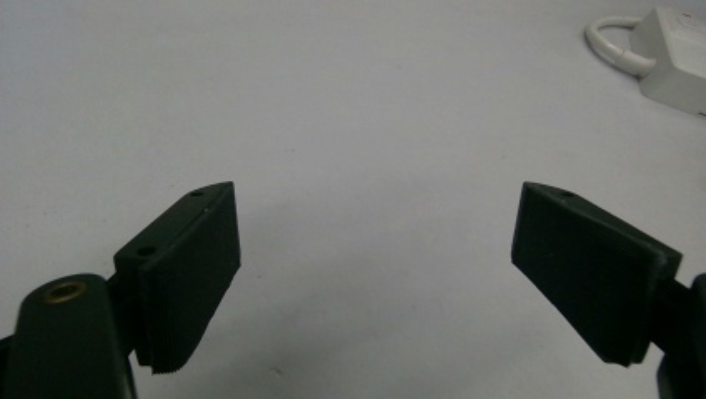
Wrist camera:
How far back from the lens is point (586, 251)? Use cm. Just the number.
7.9
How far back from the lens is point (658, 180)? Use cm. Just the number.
19.7
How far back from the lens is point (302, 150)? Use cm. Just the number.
16.0
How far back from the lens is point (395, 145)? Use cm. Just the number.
17.3
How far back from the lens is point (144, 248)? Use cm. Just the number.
6.6
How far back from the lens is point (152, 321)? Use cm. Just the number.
6.3
